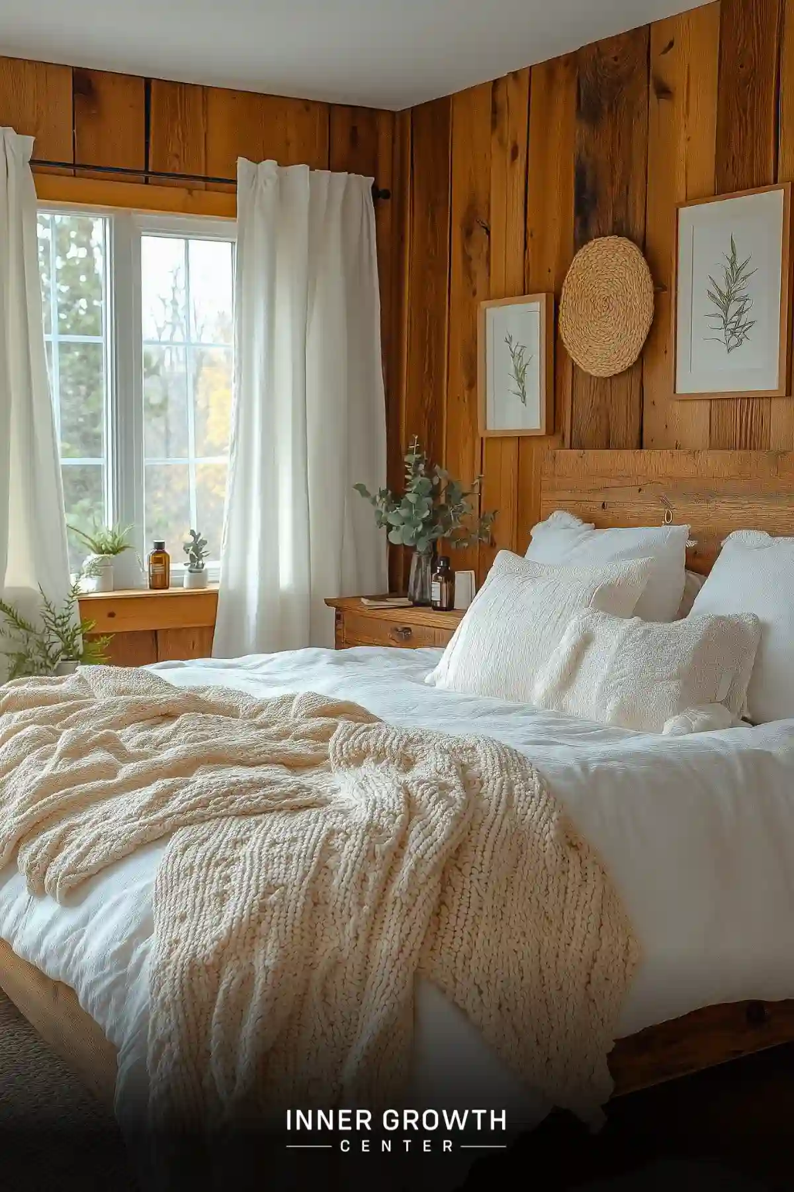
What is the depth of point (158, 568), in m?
4.762
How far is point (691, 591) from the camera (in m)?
3.596
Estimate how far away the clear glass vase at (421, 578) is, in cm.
470.3
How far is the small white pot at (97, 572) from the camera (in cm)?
464.8
